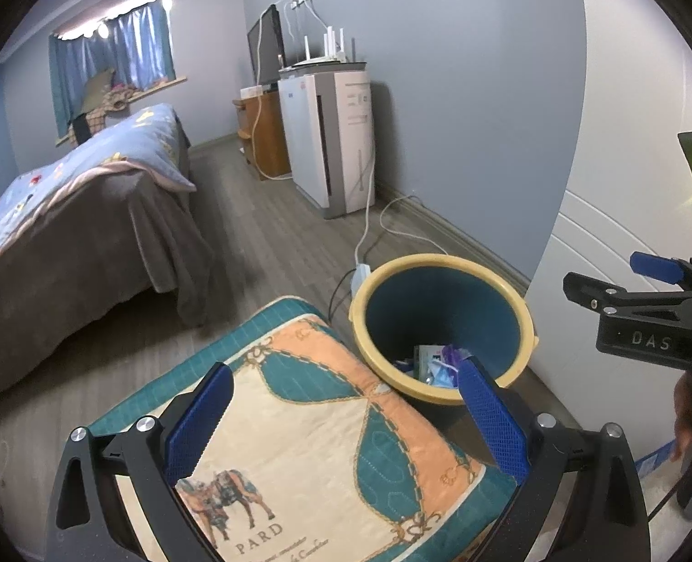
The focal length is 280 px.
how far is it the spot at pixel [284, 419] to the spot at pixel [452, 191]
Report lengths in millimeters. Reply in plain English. Straight-line distance, the spot at pixel [284, 419] to the spot at pixel [452, 191]: 783 mm.
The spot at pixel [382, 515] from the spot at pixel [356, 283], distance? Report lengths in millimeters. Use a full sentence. A string stretched from the spot at pixel [382, 515] to the spot at pixel [356, 283] would measure 586 mm.
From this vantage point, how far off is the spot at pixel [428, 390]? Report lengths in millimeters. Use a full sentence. The spot at pixel [428, 390] has a depth from the camera of 277 mm.
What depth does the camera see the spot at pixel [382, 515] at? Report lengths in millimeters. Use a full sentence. The camera sees the spot at pixel [382, 515] at a depth of 204 mm.
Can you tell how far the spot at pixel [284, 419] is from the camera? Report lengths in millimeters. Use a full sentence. In this image, the depth of the spot at pixel [284, 419] is roughly 299 mm.
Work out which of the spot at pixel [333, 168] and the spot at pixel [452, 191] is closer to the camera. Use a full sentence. Looking at the spot at pixel [333, 168] and the spot at pixel [452, 191], what sits nearer the lens is the spot at pixel [452, 191].
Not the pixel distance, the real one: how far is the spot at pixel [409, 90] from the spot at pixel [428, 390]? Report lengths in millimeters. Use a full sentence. The actual distance between the spot at pixel [409, 90] and the spot at pixel [428, 390] is close to 880 mm.
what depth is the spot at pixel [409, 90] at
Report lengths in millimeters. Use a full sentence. The camera is separated from the spot at pixel [409, 90] by 744 mm.
